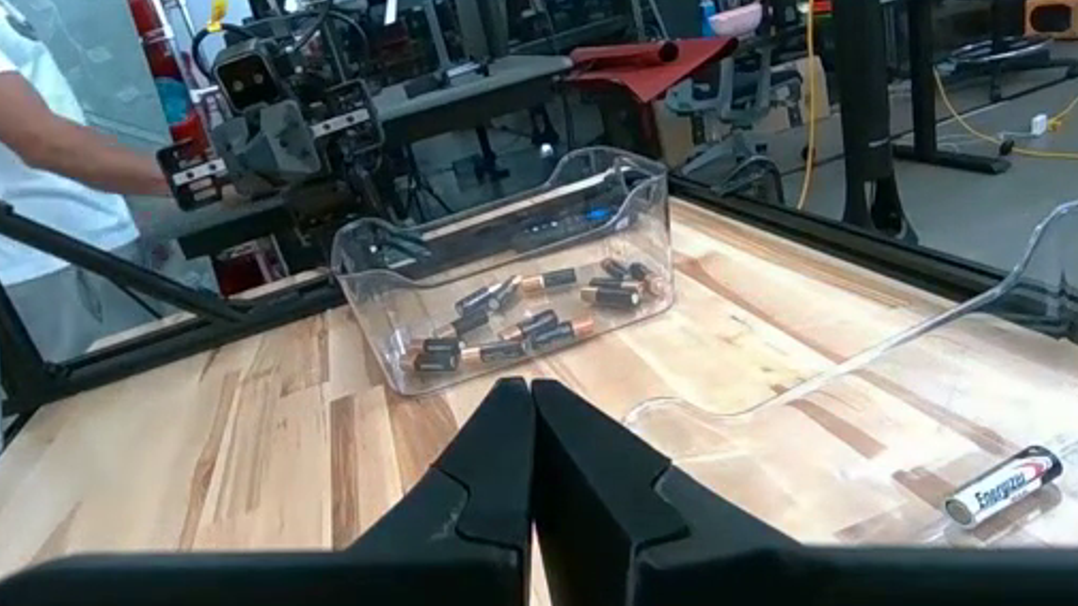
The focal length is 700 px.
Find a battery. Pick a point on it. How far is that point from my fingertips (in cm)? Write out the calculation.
Where the fingertips would meet: pixel (539, 406), depth ≈ 10.9 cm
Battery: pixel (1029, 468), depth ≈ 28.2 cm
Ahead = object depth − fingertip depth = 28.2 − 10.9 = 17.3 cm
Right of the fingertips ≈ 21.9 cm
Down from the fingertips ≈ 5.5 cm
Straight-line distance = √(ahead² + right² + down²) = √(17.3² + 21.9² + 5.5²) = 28.4 cm
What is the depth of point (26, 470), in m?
0.586
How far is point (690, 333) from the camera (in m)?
0.490
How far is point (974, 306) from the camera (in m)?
0.416
